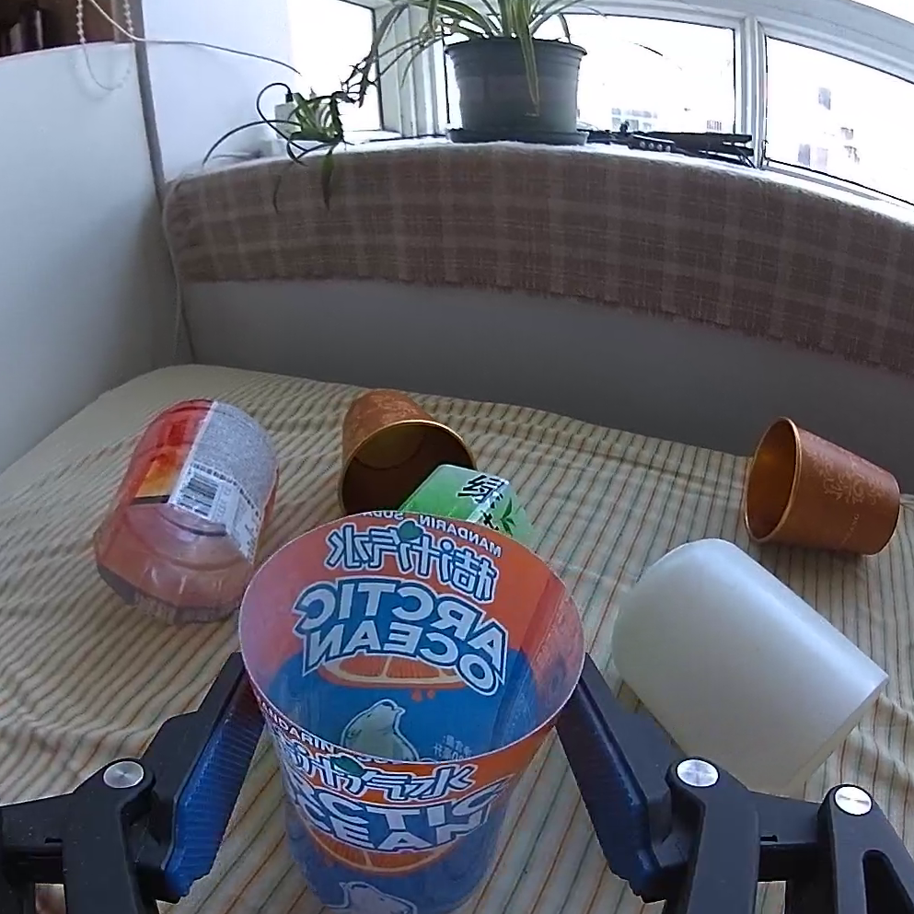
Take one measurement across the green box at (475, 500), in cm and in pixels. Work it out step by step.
Actual size ~ 5.0 cm
Endpoints: (420, 485), (526, 515)
Size in pixels = sqrt((526 - 420)**2 + (515 - 485)**2) = 110 px
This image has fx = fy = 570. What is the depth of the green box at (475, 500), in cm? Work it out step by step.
Distance = focal length * actual size / size in pixels = 570 * 5.0 / 110 = 25.9 cm
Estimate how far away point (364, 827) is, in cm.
9.6
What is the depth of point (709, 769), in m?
0.072
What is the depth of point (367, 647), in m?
0.134
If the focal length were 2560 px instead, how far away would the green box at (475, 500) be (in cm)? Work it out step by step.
Distance = focal length * actual size / size in pixels = 2560 * 5.0 / 110 = 116.4 cm
